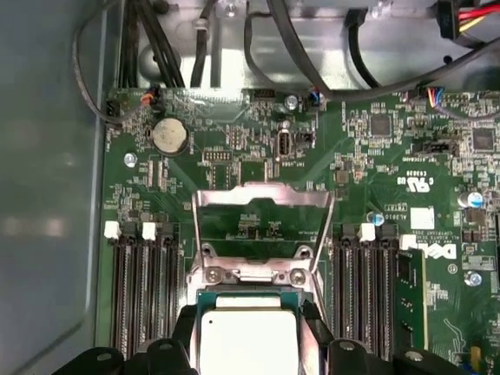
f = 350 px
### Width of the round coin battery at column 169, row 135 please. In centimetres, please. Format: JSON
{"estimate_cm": 2.2}

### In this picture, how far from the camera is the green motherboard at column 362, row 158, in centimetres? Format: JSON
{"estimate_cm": 19.8}

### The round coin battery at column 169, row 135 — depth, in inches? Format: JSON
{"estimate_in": 7.8}

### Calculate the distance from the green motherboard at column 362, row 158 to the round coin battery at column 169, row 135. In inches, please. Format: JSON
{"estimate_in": 4.4}

